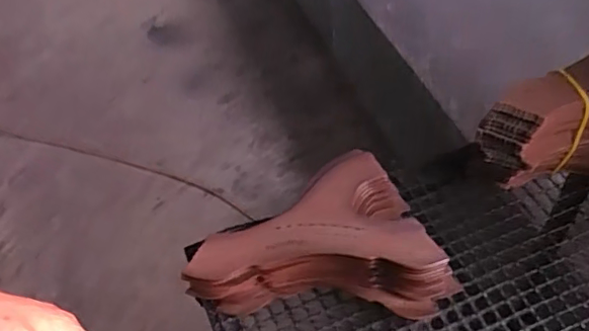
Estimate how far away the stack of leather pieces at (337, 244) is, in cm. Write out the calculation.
Endpoints: (182, 279), (457, 281)
True size ≈ 28.5 cm
Size in pixels = √((457 - 182)² + (281 - 279)²) = 275 px
Focal length ≈ 570 px
Depth = focal length × true size / size in pixels = 570 × 28.5 / 275 = 59.1 cm
